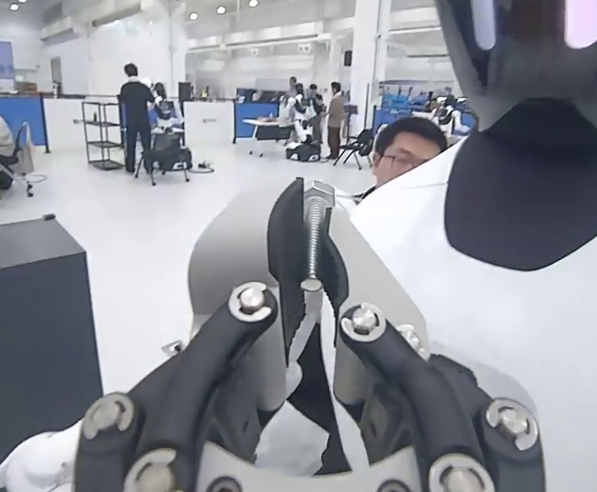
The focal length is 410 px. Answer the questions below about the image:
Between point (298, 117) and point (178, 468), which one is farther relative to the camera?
point (298, 117)

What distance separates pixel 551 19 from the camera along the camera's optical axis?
191 mm

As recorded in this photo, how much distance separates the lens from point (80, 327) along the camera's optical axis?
1124 millimetres

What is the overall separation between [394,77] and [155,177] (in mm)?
4163

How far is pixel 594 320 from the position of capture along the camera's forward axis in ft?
0.676

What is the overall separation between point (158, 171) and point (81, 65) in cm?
300.4

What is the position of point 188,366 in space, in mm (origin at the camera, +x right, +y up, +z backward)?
(-21, -23, -81)

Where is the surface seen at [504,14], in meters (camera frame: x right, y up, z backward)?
(0.111, 0.124, -0.203)

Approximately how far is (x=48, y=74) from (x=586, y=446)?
8.904 m

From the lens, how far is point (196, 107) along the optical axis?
695.6 cm

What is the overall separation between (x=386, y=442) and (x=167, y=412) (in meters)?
0.044

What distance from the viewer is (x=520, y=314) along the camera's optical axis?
22.3cm

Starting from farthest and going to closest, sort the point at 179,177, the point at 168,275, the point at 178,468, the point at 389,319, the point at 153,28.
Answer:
the point at 153,28 > the point at 179,177 > the point at 168,275 > the point at 389,319 > the point at 178,468

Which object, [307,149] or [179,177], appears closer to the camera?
[179,177]

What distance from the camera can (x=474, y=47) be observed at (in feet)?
0.751

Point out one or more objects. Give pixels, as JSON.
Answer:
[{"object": "bolt", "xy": [314, 250]}]

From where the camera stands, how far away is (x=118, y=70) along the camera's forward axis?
7.060 m

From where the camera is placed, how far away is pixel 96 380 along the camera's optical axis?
1.218 meters
